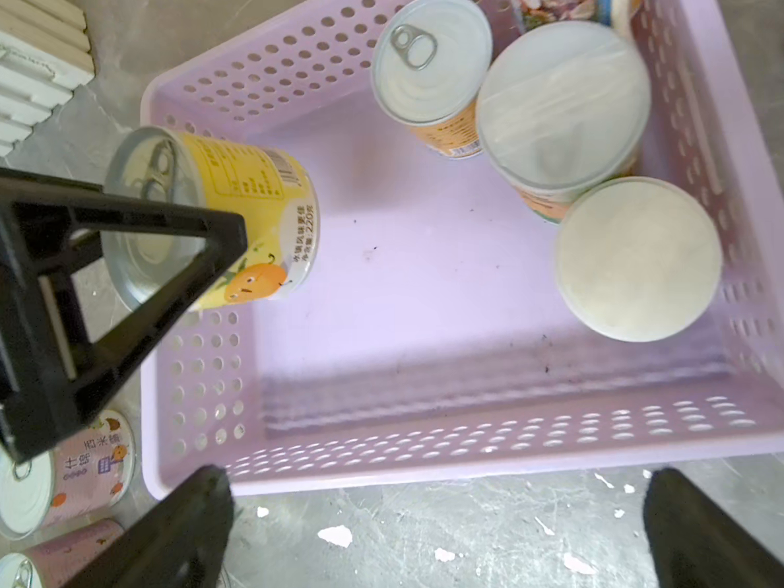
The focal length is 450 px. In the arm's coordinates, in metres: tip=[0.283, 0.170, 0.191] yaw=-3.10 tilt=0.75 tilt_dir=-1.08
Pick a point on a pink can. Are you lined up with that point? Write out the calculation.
Pink can: pixel (74, 480)
Spot straight below the gripper: (546, 391)
Gap right in the image ~ -0.341 m
Gap up in the image ~ -0.072 m
Image right, in the arm's axes = (cos(yaw), sin(yaw)) = (cos(-3.10), sin(-3.10)) = (-0.999, -0.042)
Image up, in the arm's axes = (-sin(yaw), cos(yaw)) = (0.042, -0.999)
Move = gap right * image right + gap up * image up = -0.341 * (-0.999, -0.042) + (-0.072) * (0.042, -0.999) = (0.338, 0.086) m
Goal = tip + move = (0.283, 0.170) + (0.338, 0.086) = (0.621, 0.256) m
Distance to move = sqrt(0.338**2 + 0.086**2) = 0.349 m
Lined up (within 0.02 m)? 0.349 >= 0.02, so no
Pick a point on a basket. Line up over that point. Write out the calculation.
Basket: pixel (422, 368)
Spot straight below the gripper: (546, 391)
Gap right in the image ~ -0.079 m
Gap up in the image ~ 0.010 m
Image right, in the arm's axes = (cos(yaw), sin(yaw)) = (cos(-3.10), sin(-3.10)) = (-0.999, -0.042)
Image up, in the arm's axes = (-sin(yaw), cos(yaw)) = (0.042, -0.999)
Move = gap right * image right + gap up * image up = -0.079 * (-0.999, -0.042) + 0.010 * (0.042, -0.999) = (0.079, -0.007) m
Goal = tip + move = (0.283, 0.170) + (0.079, -0.007) = (0.362, 0.163) m
Distance to move = sqrt(0.079**2 + (-0.007)**2) = 0.079 m
Lined up before moving (within 0.02 m)? 0.079 >= 0.02, so no
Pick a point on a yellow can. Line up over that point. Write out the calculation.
Yellow can: pixel (251, 181)
Spot straight below the gripper: (546, 391)
Gap right in the image ~ -0.106 m
Gap up in the image ~ 0.092 m
Image right, in the arm's axes = (cos(yaw), sin(yaw)) = (cos(-3.10), sin(-3.10)) = (-0.999, -0.042)
Image up, in the arm's axes = (-sin(yaw), cos(yaw)) = (0.042, -0.999)
Move = gap right * image right + gap up * image up = -0.106 * (-0.999, -0.042) + 0.092 * (0.042, -0.999) = (0.110, -0.087) m
Goal = tip + move = (0.283, 0.170) + (0.110, -0.087) = (0.393, 0.083) m
Distance to move = sqrt(0.110**2 + (-0.087)**2) = 0.140 m
Lined up before moving (within 0.02 m)? 0.140 >= 0.02, so no
